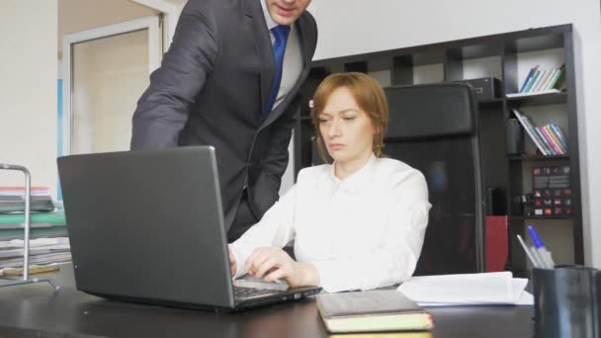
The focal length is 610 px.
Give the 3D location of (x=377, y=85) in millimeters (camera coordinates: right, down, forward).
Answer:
(195, -212, 1546)

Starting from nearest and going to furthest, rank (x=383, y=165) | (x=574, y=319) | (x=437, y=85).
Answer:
1. (x=574, y=319)
2. (x=383, y=165)
3. (x=437, y=85)

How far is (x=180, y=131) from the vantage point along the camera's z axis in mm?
1494

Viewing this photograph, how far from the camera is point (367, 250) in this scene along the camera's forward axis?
56.0 inches

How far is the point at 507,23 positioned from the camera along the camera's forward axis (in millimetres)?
4094

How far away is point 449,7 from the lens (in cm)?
432

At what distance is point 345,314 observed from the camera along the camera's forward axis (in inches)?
27.2

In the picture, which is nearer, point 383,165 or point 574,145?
point 383,165

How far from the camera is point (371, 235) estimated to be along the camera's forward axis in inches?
56.4

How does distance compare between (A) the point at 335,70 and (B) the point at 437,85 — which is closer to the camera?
(B) the point at 437,85

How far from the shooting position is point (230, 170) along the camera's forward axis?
1724mm

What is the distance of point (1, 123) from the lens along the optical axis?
11.5 ft

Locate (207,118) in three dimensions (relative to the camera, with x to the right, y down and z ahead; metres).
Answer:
(-0.26, -0.14, 1.69)

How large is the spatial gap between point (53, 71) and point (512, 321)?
3.59 m

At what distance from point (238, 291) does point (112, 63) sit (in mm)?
4887

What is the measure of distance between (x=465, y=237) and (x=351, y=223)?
43 centimetres

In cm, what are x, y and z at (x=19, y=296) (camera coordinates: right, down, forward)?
(-47, 22, 103)

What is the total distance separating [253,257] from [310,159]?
3.62 meters

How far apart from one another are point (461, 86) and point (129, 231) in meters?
1.19

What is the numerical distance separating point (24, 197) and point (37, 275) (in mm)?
164

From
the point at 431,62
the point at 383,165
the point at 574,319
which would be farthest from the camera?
the point at 431,62

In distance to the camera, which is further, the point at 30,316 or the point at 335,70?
the point at 335,70

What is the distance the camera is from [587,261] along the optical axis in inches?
146
